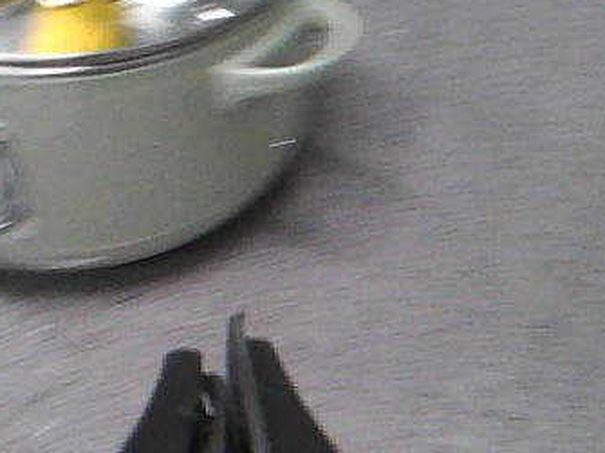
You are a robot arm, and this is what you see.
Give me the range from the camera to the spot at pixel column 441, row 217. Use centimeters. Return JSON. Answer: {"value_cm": 49.4}
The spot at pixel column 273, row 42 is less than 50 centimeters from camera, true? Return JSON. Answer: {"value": true}
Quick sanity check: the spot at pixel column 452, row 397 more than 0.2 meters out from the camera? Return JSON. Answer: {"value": true}
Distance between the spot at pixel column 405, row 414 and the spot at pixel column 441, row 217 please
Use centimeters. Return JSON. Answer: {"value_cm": 12.8}
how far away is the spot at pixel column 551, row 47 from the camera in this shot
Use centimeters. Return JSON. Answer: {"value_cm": 61.5}
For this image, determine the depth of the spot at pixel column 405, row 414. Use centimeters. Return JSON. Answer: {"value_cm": 40.6}
